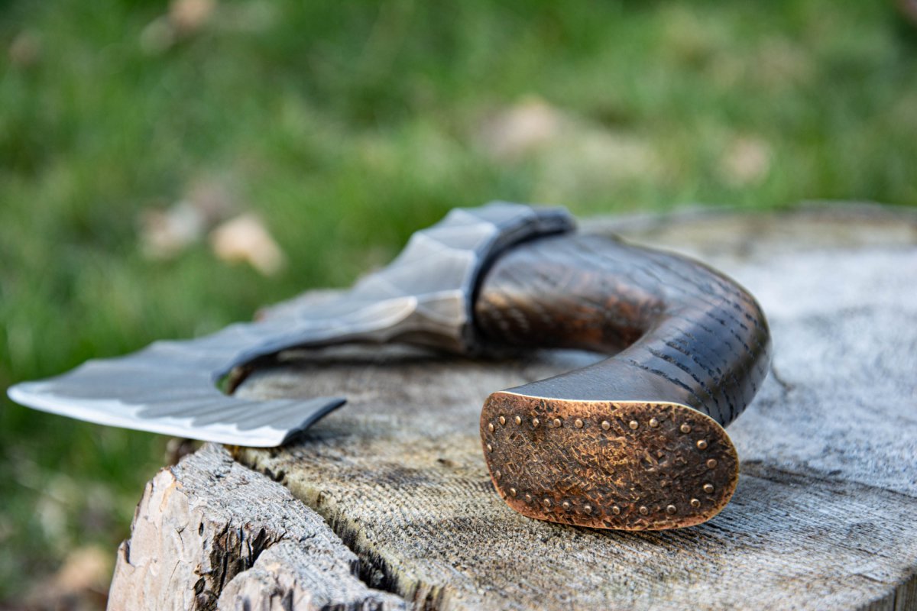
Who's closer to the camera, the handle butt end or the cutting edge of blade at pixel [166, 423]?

handle butt end

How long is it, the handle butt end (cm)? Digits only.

5.2

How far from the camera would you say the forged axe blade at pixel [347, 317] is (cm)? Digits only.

37.8

